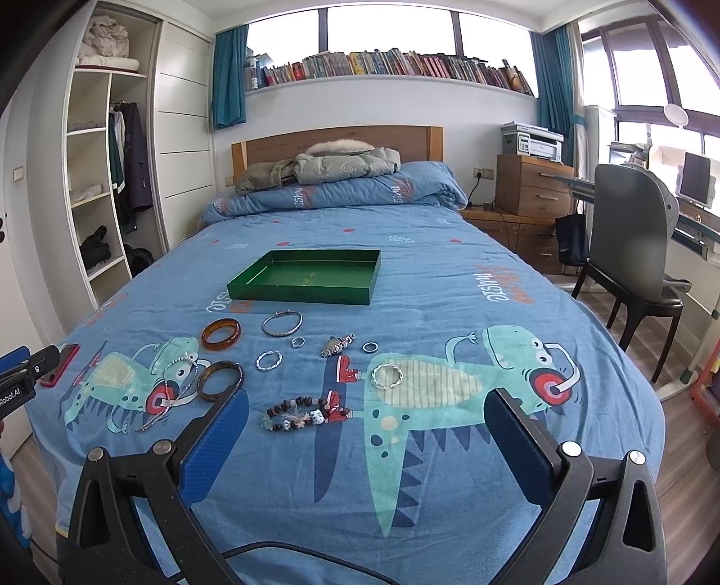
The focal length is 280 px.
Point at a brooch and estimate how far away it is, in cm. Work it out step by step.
Pixel: (338, 345)
Opposite edges: (320, 356), (350, 334)
Apparent size = sqrt((350 - 320)**2 + (356 - 334)**2) = 37 px
Physical size ~ 5.7 cm
Depth = focal length * physical size / apparent size = 280 * 5.7 / 37 = 43.1 cm
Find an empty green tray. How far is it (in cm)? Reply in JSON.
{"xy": [296, 295], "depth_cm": 51.1}
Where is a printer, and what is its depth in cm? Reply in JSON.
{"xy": [531, 143], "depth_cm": 143.5}
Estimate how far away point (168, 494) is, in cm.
4.3
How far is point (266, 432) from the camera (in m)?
0.28
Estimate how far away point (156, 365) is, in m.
0.37
